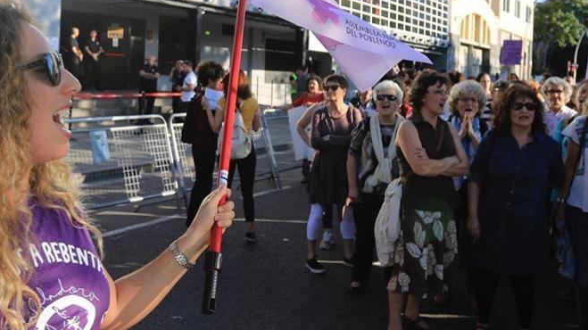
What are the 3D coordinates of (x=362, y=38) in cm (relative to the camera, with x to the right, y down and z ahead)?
(36, -66, 323)

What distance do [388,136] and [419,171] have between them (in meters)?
0.93

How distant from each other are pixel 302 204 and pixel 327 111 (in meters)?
2.94

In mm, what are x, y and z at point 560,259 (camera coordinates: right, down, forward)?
(2240, 782, 5456)

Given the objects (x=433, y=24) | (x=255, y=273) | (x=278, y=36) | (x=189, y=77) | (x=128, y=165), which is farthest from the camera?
(x=433, y=24)

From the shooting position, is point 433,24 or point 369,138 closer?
point 369,138

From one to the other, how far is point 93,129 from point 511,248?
539 cm

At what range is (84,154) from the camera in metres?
7.86

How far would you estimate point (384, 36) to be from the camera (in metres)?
3.55

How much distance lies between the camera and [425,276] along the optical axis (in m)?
4.49

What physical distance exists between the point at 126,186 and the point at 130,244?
71.3 inches

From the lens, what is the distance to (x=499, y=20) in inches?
1969

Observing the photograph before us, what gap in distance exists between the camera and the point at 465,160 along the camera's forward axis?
4.62m

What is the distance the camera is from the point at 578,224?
4368mm

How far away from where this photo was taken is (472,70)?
44535 mm

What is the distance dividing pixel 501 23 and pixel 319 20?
51787 mm

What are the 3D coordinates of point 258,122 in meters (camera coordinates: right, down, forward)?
(-0.43, -0.51, 7.38)

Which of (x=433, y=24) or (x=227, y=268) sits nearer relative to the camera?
(x=227, y=268)

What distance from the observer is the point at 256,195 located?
9.56 m

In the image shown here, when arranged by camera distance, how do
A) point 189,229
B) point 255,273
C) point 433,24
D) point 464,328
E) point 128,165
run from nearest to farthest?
point 189,229
point 464,328
point 255,273
point 128,165
point 433,24

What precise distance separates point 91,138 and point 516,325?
17.5ft

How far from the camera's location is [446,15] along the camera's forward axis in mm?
39475

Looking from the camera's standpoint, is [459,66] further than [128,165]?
Yes
